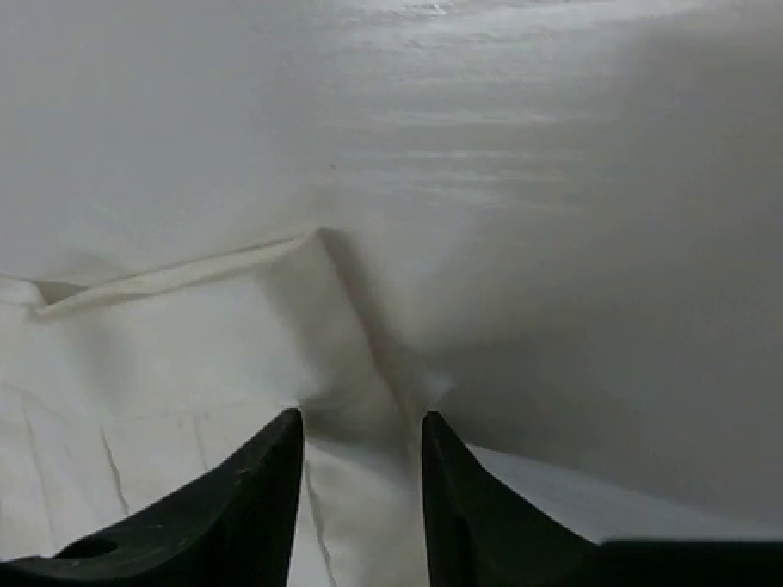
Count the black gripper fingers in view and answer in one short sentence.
There are two black gripper fingers.
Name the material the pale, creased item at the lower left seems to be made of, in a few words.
Cream or white fabric.
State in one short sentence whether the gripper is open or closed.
The gripper is open.
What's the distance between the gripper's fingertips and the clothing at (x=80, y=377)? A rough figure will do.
roughly 4 inches
